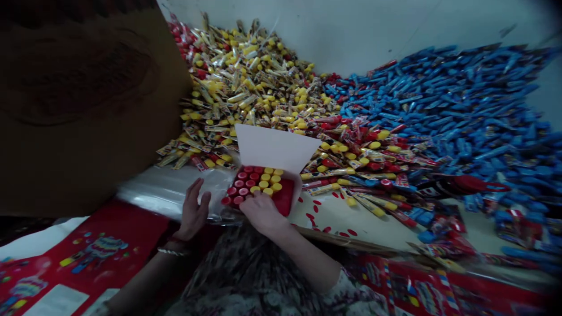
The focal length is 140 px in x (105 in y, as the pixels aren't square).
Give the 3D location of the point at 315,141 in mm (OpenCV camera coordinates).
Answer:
(64, -42, 268)

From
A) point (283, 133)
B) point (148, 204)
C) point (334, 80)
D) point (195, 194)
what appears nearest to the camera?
point (283, 133)

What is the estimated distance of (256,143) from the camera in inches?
12.02

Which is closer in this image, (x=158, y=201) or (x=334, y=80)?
(x=158, y=201)

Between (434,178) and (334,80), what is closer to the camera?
(434,178)

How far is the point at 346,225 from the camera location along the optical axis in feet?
1.449

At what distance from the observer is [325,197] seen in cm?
49.3

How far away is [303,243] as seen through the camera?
0.253 m

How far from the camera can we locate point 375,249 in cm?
39.3

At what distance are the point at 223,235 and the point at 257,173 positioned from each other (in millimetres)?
307

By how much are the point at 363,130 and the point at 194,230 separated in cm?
68.3

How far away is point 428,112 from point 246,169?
3.268 ft

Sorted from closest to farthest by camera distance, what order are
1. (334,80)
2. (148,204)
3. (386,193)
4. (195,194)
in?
(195,194) → (148,204) → (386,193) → (334,80)

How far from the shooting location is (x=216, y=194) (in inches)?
16.05

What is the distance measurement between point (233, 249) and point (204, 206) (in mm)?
220

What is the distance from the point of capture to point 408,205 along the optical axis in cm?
47.6

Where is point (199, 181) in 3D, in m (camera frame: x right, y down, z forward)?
(-0.203, 0.077, 0.340)

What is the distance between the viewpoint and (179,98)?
519 mm

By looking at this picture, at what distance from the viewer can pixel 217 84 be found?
0.641 metres

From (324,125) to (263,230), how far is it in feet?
1.656

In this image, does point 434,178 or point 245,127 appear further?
point 434,178

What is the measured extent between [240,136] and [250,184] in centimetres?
18.0

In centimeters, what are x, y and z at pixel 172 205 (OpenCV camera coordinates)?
(-32.3, 18.6, 39.7)
